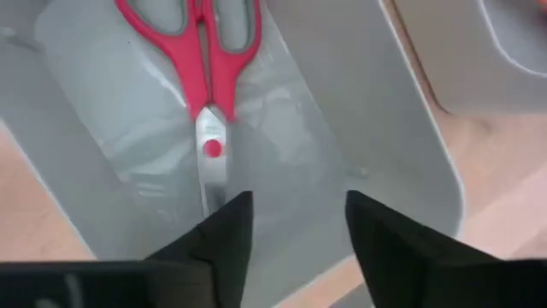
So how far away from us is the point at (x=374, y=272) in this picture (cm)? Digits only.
8.3
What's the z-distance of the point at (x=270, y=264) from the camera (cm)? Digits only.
16.9
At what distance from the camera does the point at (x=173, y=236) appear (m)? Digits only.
0.159
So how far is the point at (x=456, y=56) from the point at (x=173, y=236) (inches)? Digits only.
7.8
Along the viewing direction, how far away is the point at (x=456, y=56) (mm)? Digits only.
165
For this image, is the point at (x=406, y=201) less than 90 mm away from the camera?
no
